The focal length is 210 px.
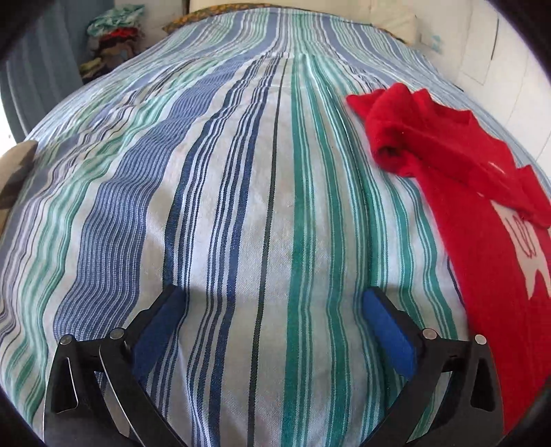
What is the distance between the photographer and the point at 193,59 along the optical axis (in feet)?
1.182

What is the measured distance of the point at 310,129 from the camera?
0.161 meters

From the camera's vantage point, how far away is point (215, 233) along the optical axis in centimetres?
10.2

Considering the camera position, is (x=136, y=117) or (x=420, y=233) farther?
(x=136, y=117)

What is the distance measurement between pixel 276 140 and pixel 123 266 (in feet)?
0.429

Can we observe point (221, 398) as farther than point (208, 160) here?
No

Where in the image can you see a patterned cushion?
[13,171]

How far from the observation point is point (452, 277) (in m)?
0.090

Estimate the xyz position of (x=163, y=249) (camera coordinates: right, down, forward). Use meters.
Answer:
(-0.055, 0.010, 0.097)

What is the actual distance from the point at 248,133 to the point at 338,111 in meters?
0.106

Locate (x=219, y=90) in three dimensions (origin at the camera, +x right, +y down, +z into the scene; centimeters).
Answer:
(-6.6, -17.1, 21.8)

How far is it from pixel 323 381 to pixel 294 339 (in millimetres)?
22

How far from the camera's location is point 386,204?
11.8 centimetres

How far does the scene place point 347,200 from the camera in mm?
117

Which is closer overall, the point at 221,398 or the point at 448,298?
the point at 221,398

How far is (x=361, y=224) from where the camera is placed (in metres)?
0.108

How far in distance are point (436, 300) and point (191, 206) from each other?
14.3 cm

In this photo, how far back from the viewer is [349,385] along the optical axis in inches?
2.58

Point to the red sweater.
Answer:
(475, 192)
